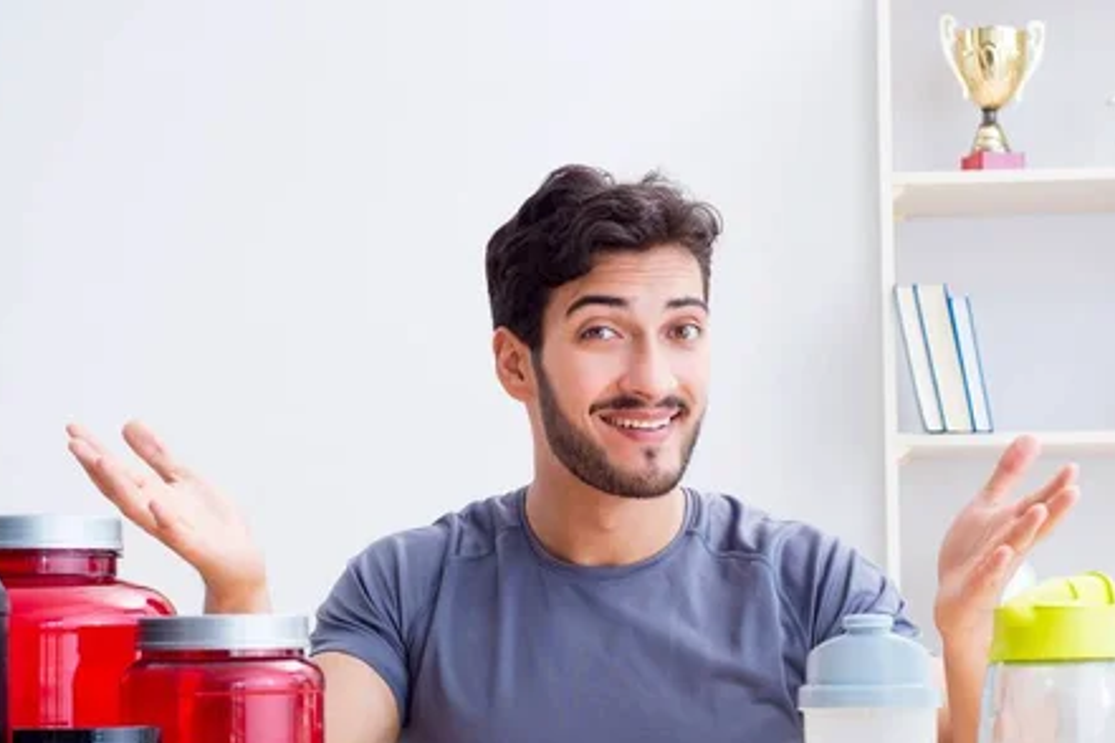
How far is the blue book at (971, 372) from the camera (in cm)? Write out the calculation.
Edges: (957, 295), (984, 432)
True size ≈ 20.0 cm
Size in the image = sqrt((984 - 957)^2 + (432 - 295)^2) = 140 px
Focal length ≈ 3460 px
Depth = focal length * true size / size in the image = 3460 * 20.0 / 140 = 494.3 cm
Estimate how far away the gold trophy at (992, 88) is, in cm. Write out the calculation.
Edges: (992, 24), (992, 170)
True size ≈ 21.0 cm
Size in the image = 170 - 24 = 146 px
Depth = focal length * true size / size in the image = 3460 * 21.0 / 146 = 497.7 cm
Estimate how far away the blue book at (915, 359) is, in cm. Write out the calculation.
Edges: (902, 284), (933, 433)
True size ≈ 21.8 cm
Size in the image = sqrt((933 - 902)^2 + (433 - 284)^2) = 152 px
Depth = focal length * true size / size in the image = 3460 * 21.8 / 152 = 496.2 cm
